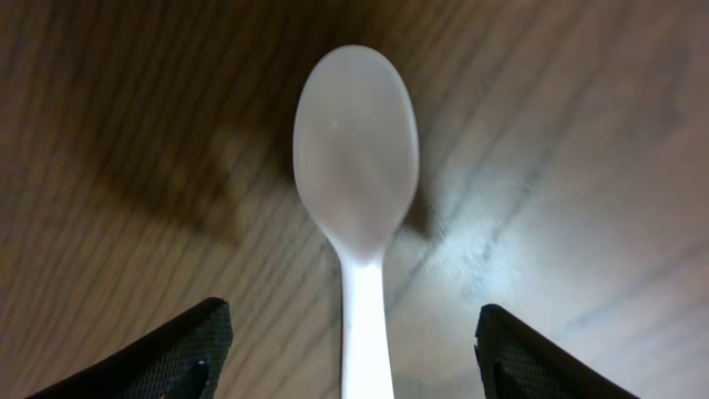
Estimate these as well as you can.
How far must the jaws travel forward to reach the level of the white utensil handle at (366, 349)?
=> 0.023 m
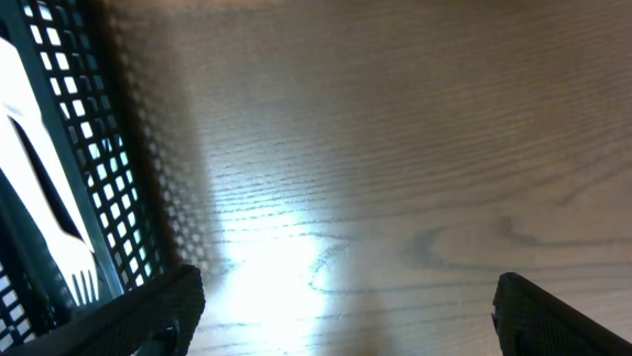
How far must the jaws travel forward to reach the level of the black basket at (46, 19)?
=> 0.115 m
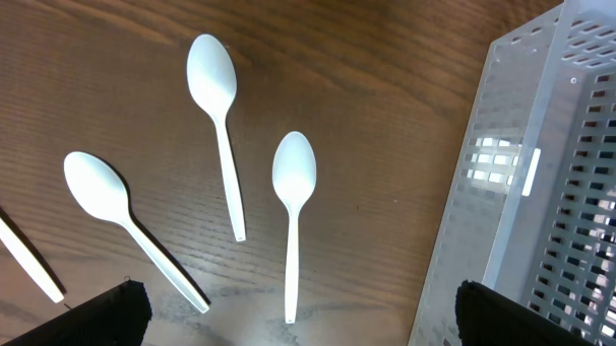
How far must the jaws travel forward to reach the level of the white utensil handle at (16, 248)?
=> 0.140 m
